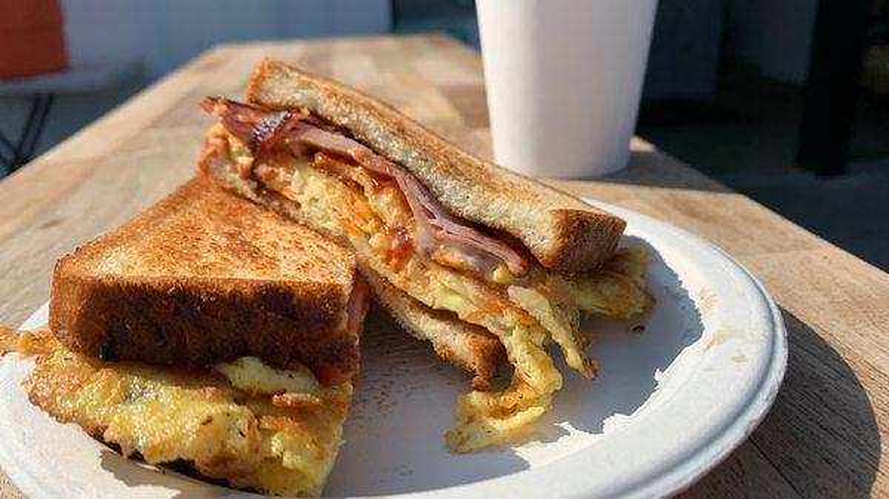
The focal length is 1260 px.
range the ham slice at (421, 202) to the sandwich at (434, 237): 0.013 m
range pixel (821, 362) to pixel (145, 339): 0.157 m
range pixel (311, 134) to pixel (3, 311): 0.100 m
